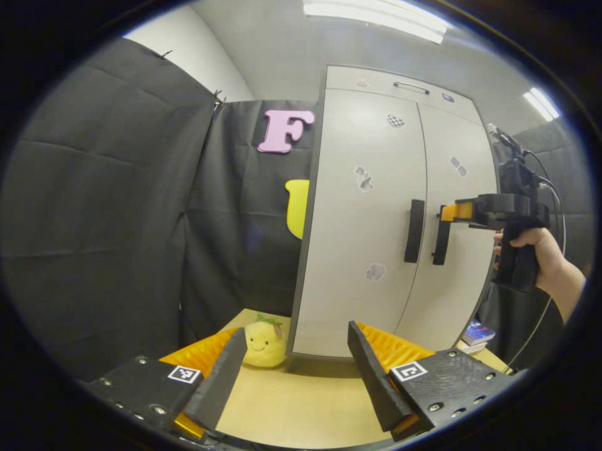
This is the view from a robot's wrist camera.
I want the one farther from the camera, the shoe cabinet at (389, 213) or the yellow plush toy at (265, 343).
the yellow plush toy
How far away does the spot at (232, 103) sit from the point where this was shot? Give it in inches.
about 41.6in
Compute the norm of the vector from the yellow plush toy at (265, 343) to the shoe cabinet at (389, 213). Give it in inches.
about 21.3in
